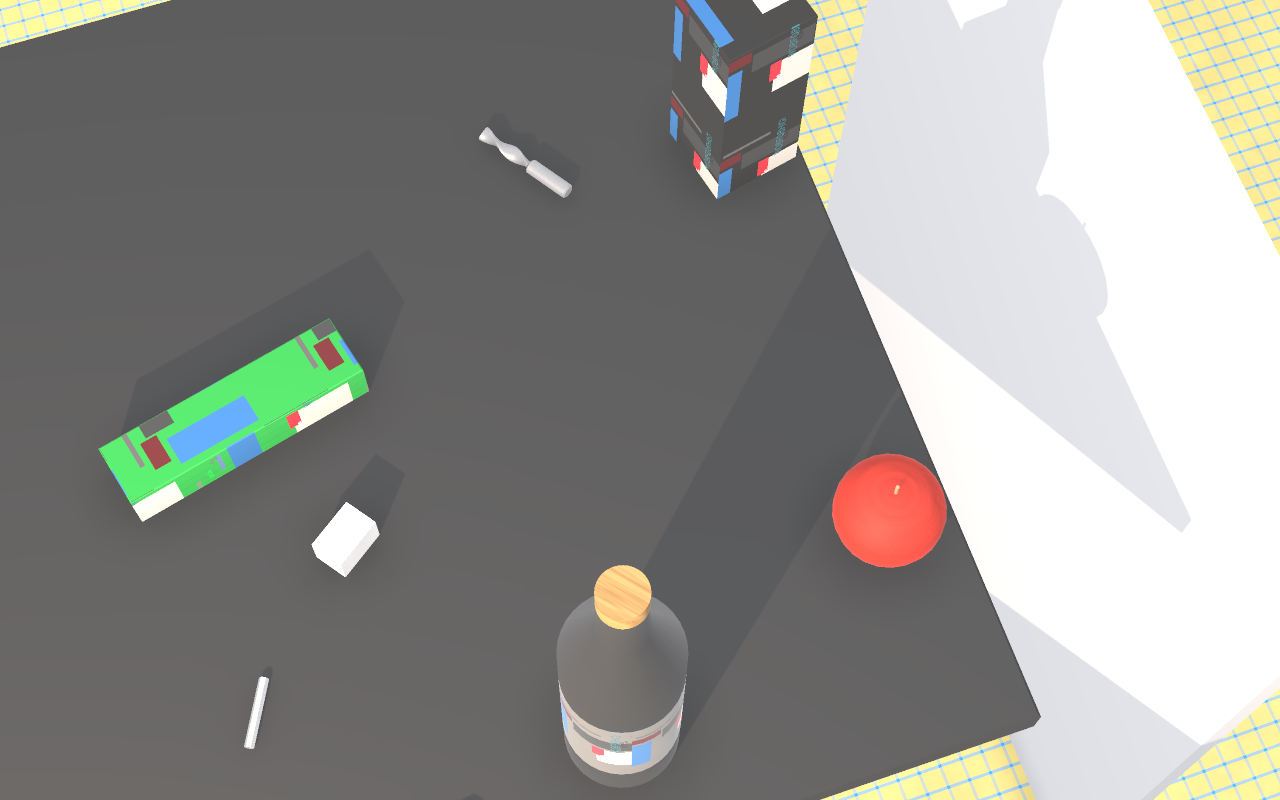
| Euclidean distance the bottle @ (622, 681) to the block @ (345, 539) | 0.30 meters. |
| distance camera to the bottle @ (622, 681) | 1.16 meters. |
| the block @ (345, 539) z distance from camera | 1.39 meters. |
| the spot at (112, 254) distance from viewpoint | 1.50 meters. |
